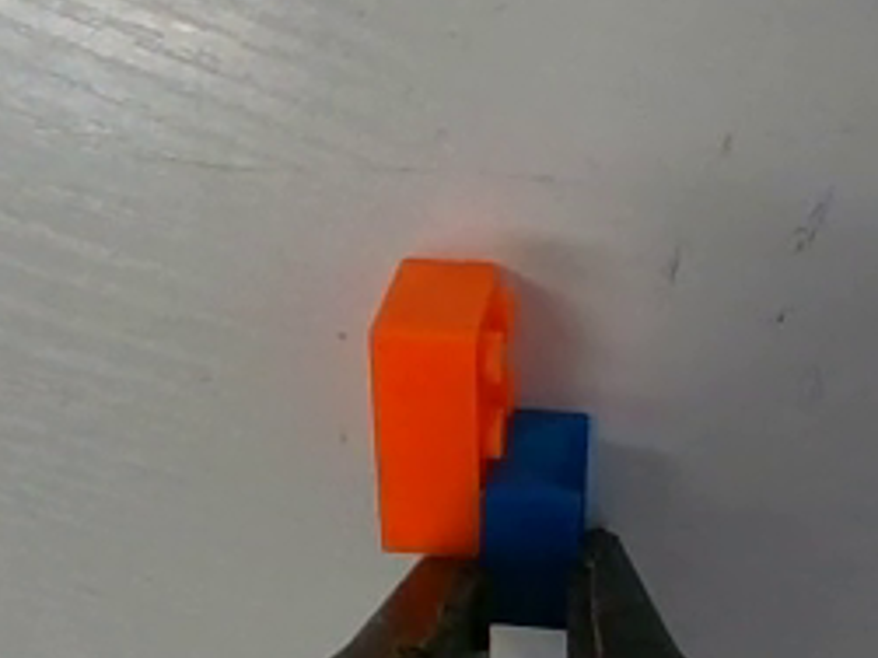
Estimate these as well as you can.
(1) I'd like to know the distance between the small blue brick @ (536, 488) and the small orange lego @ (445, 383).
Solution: Roughly 14 millimeters
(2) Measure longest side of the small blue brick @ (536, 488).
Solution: Roughly 21 millimeters
